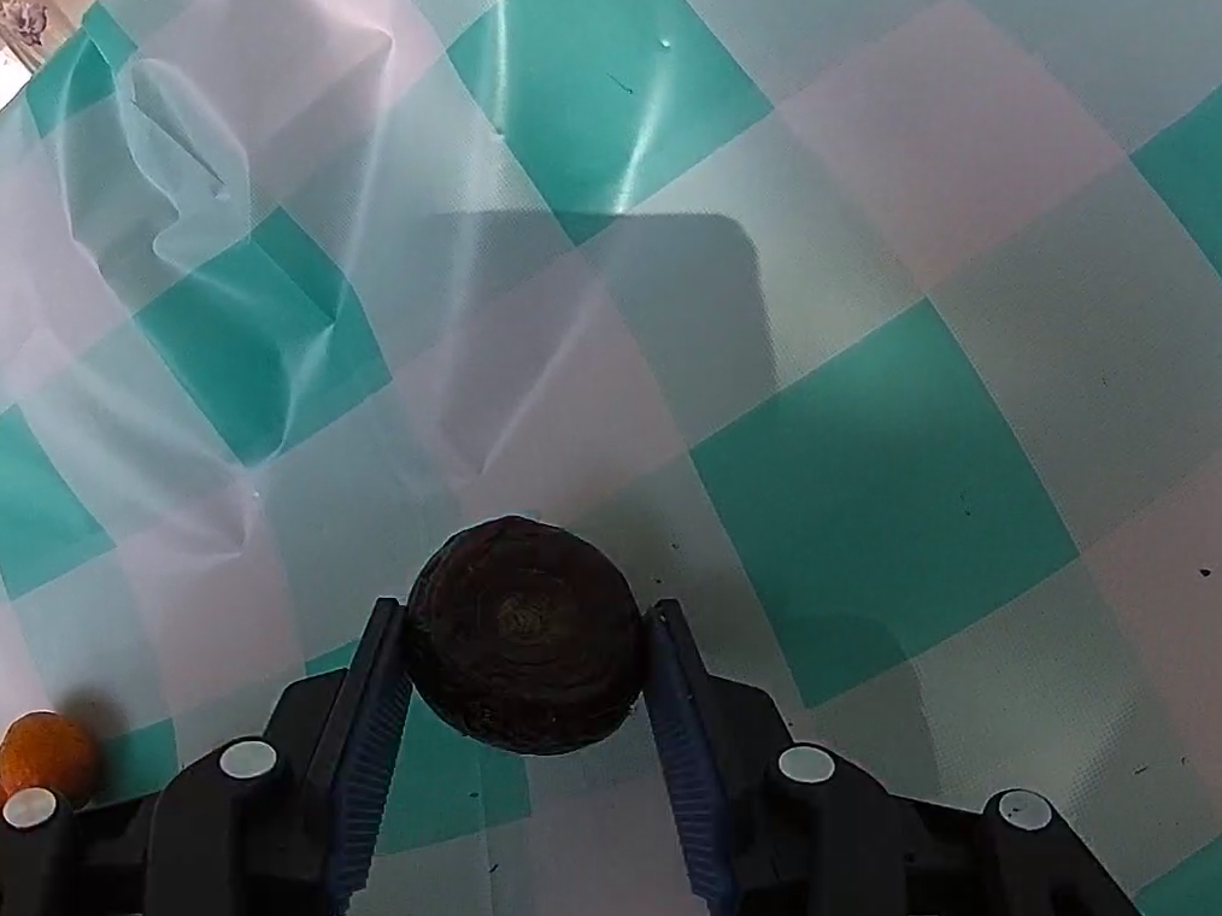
Input: Please report the distance between the lens and the large dark fruit at (523,627). [mm]
Output: 112
Input: Quick check: width of the large dark fruit at (523,627), in mm?
Output: 37
